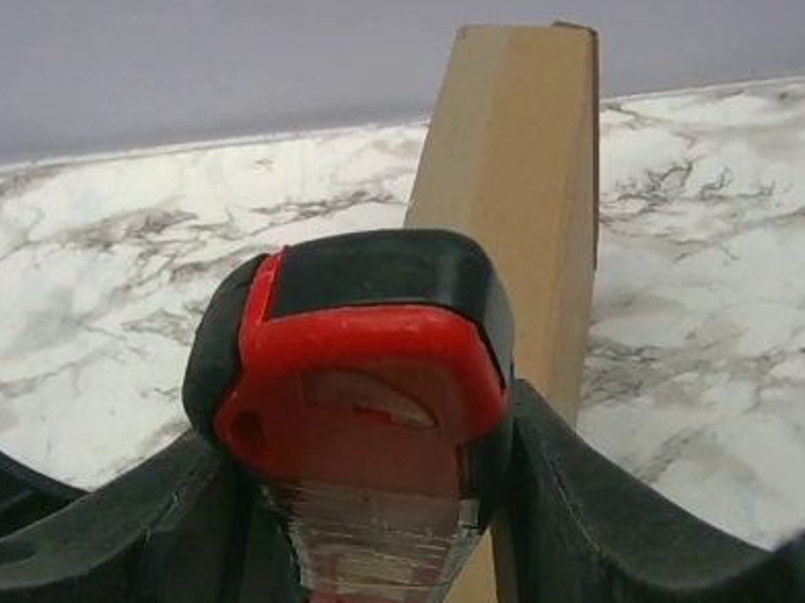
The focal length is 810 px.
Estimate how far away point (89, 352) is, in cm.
52.1
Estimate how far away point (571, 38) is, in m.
0.32
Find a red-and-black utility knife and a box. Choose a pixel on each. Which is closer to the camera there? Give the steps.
Red-and-black utility knife: pixel (351, 371), depth ≈ 8.7 cm
Box: pixel (507, 171), depth ≈ 29.0 cm
Compare the depths: 8.7 < 29.0
Answer: red-and-black utility knife
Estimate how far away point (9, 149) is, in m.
0.64
